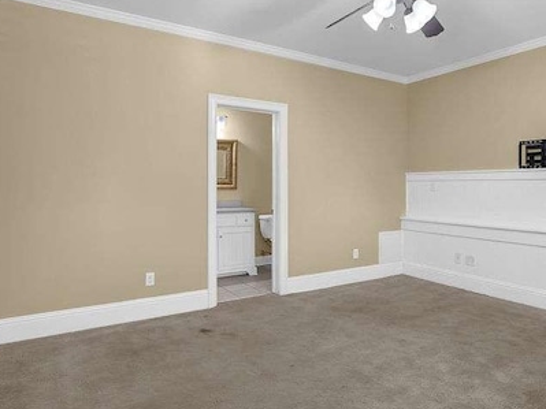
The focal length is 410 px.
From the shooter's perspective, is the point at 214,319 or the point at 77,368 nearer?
the point at 77,368

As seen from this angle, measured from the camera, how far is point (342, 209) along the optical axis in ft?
17.2

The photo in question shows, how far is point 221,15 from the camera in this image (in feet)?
12.6

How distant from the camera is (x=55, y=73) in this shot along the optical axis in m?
3.74

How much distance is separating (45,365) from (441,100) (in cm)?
495

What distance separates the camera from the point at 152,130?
4.12 metres

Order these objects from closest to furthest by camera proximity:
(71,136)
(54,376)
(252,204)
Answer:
1. (54,376)
2. (71,136)
3. (252,204)

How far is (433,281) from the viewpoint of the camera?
5.16m

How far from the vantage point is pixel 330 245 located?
5148 millimetres

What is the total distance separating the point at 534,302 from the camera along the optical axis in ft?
13.2

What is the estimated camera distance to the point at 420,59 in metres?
4.82

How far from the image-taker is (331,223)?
5162 mm

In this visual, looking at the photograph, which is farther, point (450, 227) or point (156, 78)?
point (450, 227)

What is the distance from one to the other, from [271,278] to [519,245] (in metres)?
3.00

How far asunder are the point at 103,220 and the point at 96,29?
1.71 meters

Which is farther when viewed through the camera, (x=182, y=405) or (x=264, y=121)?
(x=264, y=121)

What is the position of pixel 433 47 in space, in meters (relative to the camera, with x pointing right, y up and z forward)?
(1.80, 1.77, 4.37)

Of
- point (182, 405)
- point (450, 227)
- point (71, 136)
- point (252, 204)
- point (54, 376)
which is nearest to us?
point (182, 405)

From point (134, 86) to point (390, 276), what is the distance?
3.84 m

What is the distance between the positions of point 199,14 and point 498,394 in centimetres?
382

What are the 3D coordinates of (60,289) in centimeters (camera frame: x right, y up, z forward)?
(-175, -70, 382)

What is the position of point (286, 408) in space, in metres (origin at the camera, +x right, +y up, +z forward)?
(0.09, -1.15, 2.43)

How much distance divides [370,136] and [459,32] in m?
1.83
